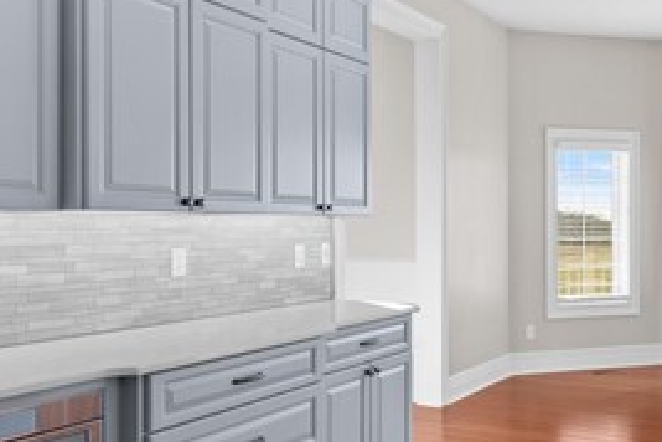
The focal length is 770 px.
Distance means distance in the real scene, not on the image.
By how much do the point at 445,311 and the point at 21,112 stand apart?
3.57m

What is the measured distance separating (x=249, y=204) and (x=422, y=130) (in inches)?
96.2

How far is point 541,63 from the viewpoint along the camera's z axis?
668 cm

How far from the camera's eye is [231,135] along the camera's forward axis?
332cm

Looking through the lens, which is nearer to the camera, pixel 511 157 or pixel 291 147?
pixel 291 147

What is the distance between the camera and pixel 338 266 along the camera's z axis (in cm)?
448

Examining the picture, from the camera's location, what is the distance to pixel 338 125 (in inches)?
157

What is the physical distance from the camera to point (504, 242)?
6.41m

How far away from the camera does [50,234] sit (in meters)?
3.03

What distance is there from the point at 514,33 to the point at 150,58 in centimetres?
448

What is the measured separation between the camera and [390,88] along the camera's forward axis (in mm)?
6086

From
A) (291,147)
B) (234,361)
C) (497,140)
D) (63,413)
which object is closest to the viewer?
(63,413)

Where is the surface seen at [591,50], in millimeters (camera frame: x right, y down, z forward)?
(2390, -1566, 6764)

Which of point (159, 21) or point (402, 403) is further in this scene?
point (402, 403)

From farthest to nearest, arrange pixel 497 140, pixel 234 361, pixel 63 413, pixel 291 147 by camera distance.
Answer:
pixel 497 140 → pixel 291 147 → pixel 234 361 → pixel 63 413

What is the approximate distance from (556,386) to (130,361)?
429 centimetres

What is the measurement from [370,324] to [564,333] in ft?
11.5

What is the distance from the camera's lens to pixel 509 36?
21.9 feet

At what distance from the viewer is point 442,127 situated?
18.0 feet

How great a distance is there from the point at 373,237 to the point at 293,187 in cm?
245

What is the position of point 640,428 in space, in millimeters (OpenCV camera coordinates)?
(2033, 1364, 4745)

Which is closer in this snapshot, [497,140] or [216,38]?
[216,38]

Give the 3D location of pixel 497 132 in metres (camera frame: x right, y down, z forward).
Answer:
(1.42, -0.75, 6.36)
